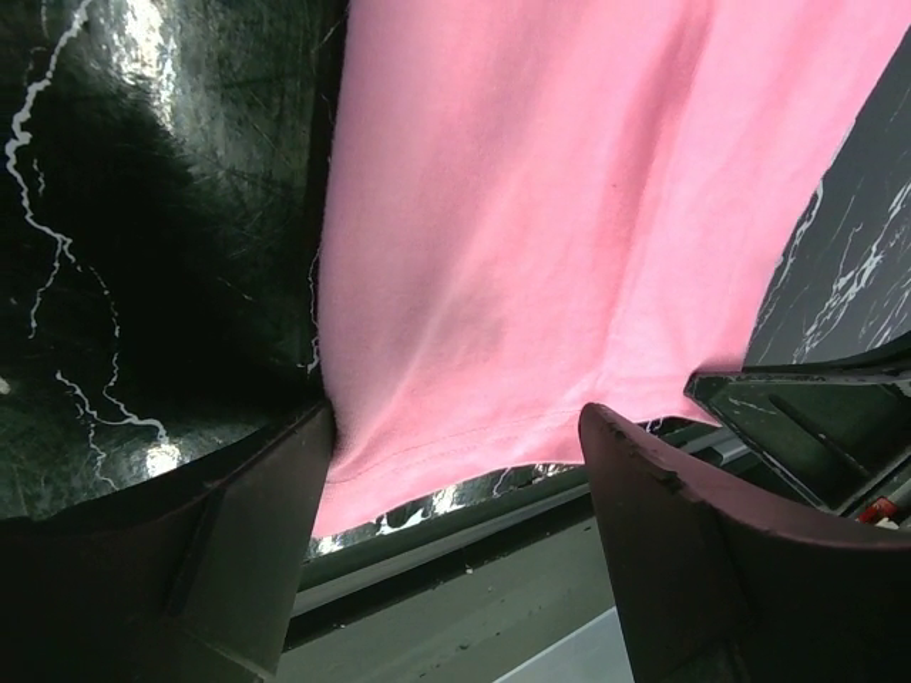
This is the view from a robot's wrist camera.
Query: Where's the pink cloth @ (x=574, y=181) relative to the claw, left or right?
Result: Right, as far as I can tell.
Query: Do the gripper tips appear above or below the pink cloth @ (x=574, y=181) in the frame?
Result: In the frame, the gripper tips are below the pink cloth @ (x=574, y=181).
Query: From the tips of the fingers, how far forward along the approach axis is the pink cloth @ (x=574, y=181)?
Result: About 5.5cm.
